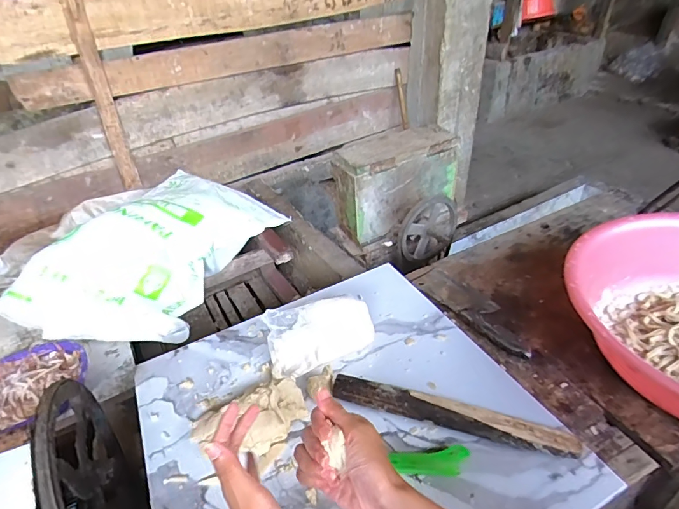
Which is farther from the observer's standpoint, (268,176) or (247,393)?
(268,176)

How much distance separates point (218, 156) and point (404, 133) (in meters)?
0.79

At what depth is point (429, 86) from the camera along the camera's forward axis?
73.90 inches

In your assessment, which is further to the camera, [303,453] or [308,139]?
[308,139]

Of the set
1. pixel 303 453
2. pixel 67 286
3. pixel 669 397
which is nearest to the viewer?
pixel 303 453

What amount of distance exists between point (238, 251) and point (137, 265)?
0.956 ft

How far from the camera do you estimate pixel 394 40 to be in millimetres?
1861

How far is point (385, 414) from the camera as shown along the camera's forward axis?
57.2cm

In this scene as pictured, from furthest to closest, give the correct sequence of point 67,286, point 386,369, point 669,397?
point 67,286, point 386,369, point 669,397

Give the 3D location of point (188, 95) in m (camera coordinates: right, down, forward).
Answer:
(-0.540, -0.567, 1.497)

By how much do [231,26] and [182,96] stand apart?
29.6 cm

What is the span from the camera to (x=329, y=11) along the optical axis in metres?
1.65

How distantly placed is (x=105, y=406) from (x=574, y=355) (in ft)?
2.97

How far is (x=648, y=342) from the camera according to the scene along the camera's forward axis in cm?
62.2

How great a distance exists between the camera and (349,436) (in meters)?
0.36

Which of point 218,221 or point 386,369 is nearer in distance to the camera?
point 386,369

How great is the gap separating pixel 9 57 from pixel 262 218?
2.707ft

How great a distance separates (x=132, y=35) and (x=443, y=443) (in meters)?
1.46

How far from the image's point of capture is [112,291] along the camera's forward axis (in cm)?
102.1

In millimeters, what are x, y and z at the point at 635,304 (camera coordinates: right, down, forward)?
(491, 84, 705)

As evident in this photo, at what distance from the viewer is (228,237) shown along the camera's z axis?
1.22 meters

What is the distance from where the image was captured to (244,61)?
60.75 inches

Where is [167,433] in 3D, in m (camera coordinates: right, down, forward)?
(-0.241, 0.249, 0.579)
